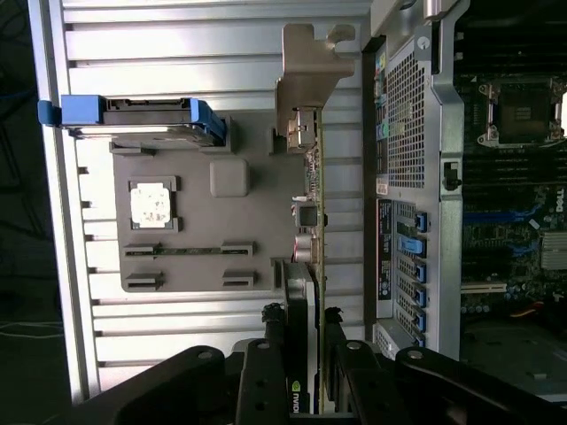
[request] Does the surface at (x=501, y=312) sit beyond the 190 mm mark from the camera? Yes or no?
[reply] yes
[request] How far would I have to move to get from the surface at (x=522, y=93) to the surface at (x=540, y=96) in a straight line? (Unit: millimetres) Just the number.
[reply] 21
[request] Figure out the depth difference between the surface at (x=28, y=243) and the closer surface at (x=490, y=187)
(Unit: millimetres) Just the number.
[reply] 855
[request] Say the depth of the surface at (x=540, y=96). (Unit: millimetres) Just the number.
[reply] 384
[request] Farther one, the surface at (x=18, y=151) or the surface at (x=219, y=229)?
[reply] surface at (x=18, y=151)
